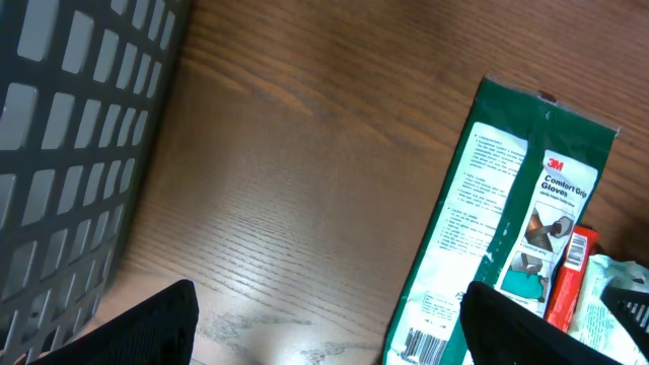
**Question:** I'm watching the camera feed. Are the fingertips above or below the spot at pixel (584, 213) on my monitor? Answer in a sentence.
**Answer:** The fingertips appear below the spot at pixel (584, 213) in the picture.

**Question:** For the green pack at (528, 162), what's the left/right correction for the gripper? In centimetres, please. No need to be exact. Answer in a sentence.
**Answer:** To line the gripper up with the green pack at (528, 162), it needs to move 18 cm to the right.

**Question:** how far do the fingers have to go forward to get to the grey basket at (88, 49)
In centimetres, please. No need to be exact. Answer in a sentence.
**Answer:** Along where the gripper points, the separation between its tips and the grey basket at (88, 49) is 9 cm.

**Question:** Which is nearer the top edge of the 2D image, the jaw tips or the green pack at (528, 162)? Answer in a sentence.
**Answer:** The green pack at (528, 162) is closer to the top edge than the jaw tips.

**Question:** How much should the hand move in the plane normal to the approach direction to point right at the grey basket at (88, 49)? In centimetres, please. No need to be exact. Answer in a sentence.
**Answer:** The sideways and vertical offset from the gripper's axis to the grey basket at (88, 49) is 11 cm to the left and 6 cm up.

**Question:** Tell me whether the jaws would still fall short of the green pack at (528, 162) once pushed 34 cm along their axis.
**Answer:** no

